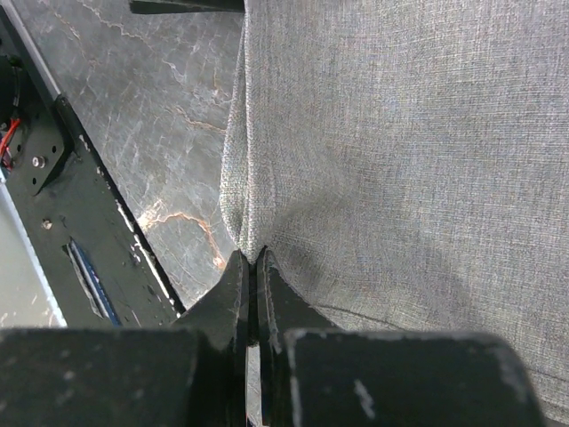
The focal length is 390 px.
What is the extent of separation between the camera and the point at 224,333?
0.07m

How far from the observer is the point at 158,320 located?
26.5cm

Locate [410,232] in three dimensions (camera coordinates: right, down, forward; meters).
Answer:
(0.057, 0.009, 0.180)

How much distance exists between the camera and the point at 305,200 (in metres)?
0.18

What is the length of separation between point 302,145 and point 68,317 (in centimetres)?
25.6

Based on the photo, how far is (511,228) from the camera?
16.1 centimetres

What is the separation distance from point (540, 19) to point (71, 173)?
0.32m

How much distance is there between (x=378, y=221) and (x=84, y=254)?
0.24 metres

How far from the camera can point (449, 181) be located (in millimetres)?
171

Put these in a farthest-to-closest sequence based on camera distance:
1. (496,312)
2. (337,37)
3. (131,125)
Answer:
(131,125) > (337,37) > (496,312)

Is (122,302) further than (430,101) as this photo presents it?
Yes

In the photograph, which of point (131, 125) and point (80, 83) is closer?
point (131, 125)

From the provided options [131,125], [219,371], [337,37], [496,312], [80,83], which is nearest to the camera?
[219,371]

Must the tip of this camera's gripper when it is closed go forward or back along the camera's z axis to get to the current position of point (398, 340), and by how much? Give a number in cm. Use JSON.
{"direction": "back", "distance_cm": 11.5}

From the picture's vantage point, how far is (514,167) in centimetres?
16.1

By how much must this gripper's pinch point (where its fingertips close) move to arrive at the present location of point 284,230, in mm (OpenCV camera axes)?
(11, -9, 42)

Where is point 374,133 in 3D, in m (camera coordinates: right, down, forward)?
(0.042, -0.037, 0.183)

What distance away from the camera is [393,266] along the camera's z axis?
184 mm

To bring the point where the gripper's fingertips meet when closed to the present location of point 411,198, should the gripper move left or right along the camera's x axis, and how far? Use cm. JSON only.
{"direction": "right", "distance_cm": 6.9}

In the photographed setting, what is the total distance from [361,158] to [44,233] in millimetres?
286

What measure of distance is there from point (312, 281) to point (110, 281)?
177mm

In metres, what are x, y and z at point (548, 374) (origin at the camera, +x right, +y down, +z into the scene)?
(0.103, 0.063, 0.157)

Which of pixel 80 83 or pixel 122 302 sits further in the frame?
pixel 80 83

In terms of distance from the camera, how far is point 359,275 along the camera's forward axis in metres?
0.19

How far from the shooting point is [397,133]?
0.18 m

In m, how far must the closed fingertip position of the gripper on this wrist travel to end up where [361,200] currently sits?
0.07

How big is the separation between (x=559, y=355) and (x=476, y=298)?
0.112 feet
